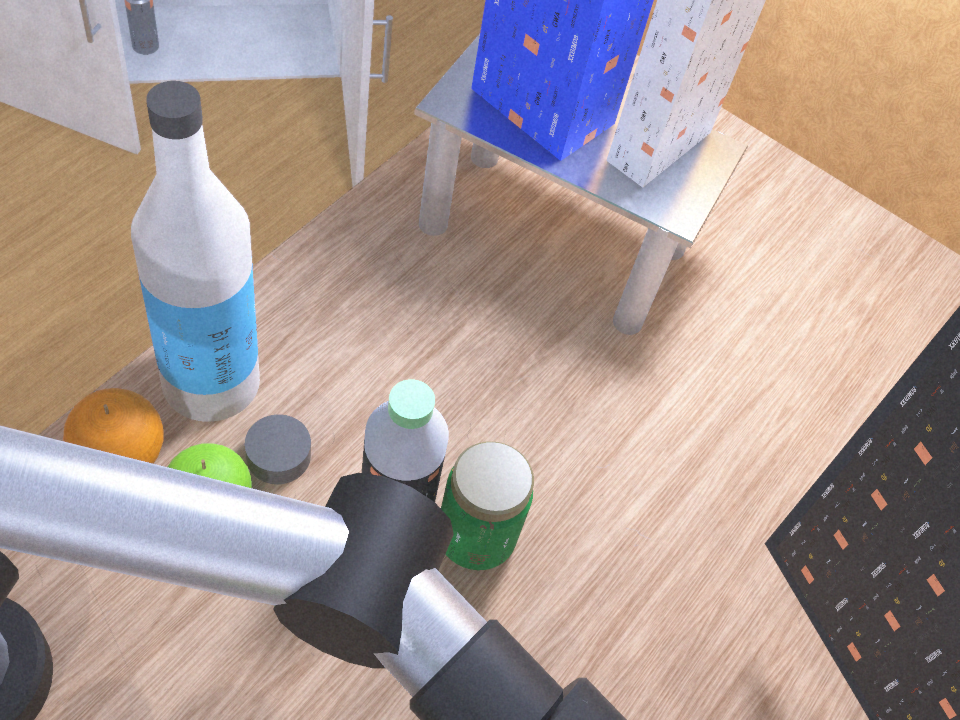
Prompt: how far away is the cap @ <278, 449> from the camera in this shot
Response: I'd estimate 83.7 cm.

Prompt: Camera-to-bottle @ <407, 438> range?
Response: Close to 73.7 cm.

Prompt: camera to the jar @ <487, 504> distance pls
Response: Maybe 75.0 cm.

Prompt: Does the surface at <897, 527> lie farther from the camera than the surface at <303, 460>? Answer yes or no.
Response: no

Prompt: Distance to the surface at <673, 213> exceeds distance to the surface at <511, 654> by how much?
Response: My estimate is 24.2 cm.

Prompt: How long would a straight line from the jar @ <487, 504> to the surface at <897, 527> be?
Response: I get 25.9 cm.

Prompt: Which is the more faraway one, the surface at <643, 219> or the surface at <887, 476>?
Response: The surface at <643, 219>, it's more distant.

